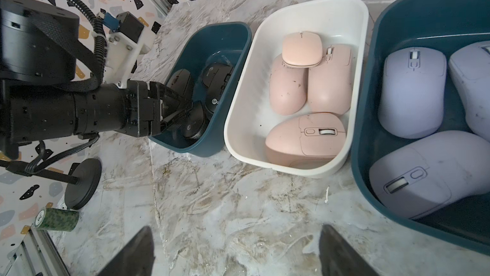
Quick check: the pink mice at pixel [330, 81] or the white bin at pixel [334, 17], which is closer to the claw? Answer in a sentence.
When the pink mice at pixel [330, 81] and the white bin at pixel [334, 17] are compared by distance to the fingertips, the closer is the pink mice.
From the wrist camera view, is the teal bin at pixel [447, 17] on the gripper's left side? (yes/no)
No
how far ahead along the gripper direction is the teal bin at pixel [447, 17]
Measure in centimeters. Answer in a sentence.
For the fingertips to be even with the teal bin at pixel [447, 17], the arm must advance 21.2 centimetres.
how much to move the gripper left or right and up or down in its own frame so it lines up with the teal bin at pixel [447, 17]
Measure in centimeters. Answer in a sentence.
Move the gripper 24.4 centimetres to the right and 7.2 centimetres up.
